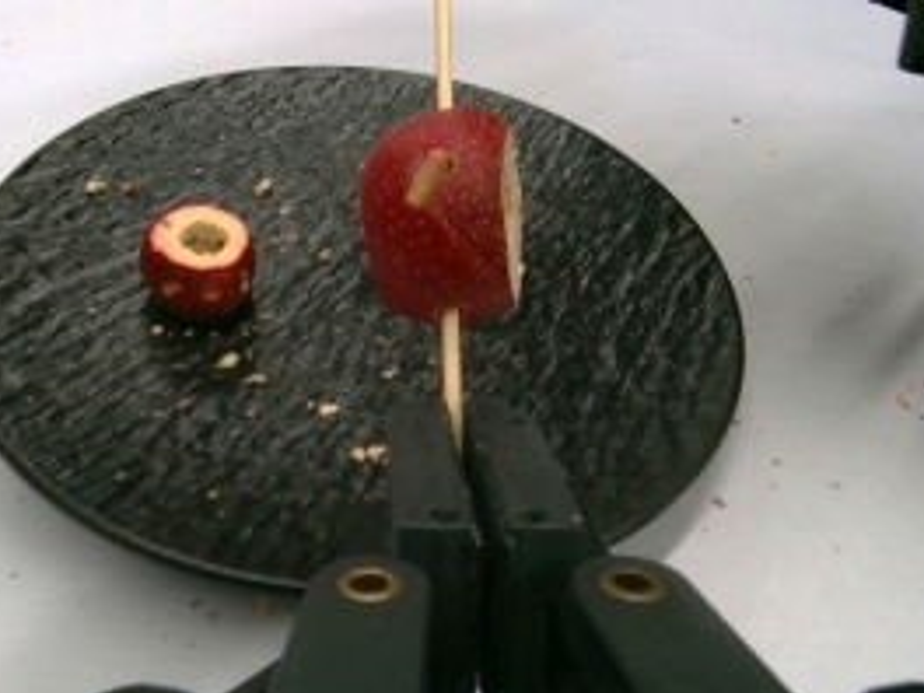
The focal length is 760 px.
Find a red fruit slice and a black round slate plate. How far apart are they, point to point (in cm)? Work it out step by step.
Red fruit slice: at (442, 183), depth ≈ 8.7 cm
Black round slate plate: at (183, 453), depth ≈ 17.0 cm
Difference in the image plane ≈ 6.1 cm
Depth difference = 17.0 - 8.7 = 8.3 cm
Distance = √(difference in the image plane² + depth difference²) = √(6.1² + 8.3²) = 10.3 cm
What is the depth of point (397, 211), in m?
0.09
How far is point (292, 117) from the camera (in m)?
0.26
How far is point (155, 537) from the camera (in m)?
0.15
